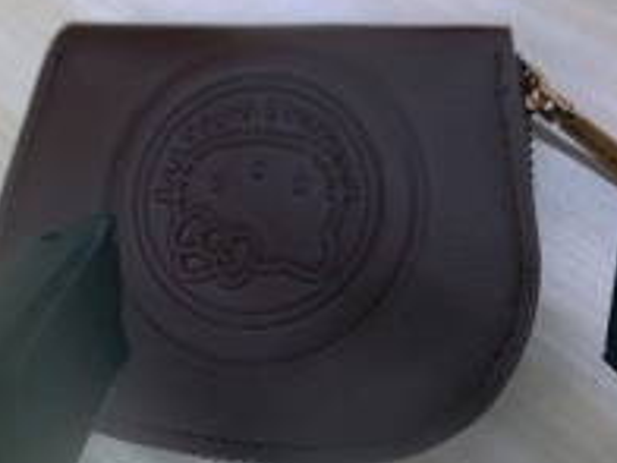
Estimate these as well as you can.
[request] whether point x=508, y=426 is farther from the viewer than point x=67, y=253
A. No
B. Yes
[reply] B.
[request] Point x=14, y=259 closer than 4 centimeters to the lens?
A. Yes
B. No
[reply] B.
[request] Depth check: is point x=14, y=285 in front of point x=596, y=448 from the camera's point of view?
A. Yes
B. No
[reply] A.
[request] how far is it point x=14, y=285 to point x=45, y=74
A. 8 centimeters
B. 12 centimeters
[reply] A.
